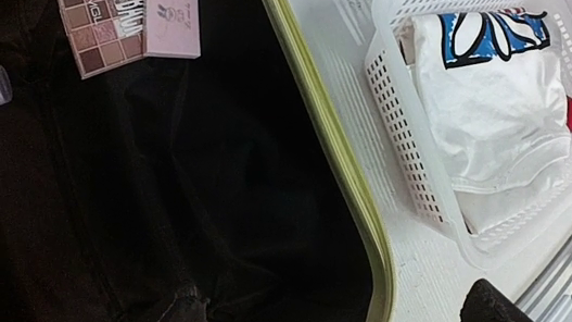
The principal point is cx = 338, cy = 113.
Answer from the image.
How is the pink eyeshadow palette positioned relative to the gripper's fingertips? Answer with x, y, z in cm, where the camera axes are x right, y up, z backward.
=> [-19.3, 13.8, -16.4]
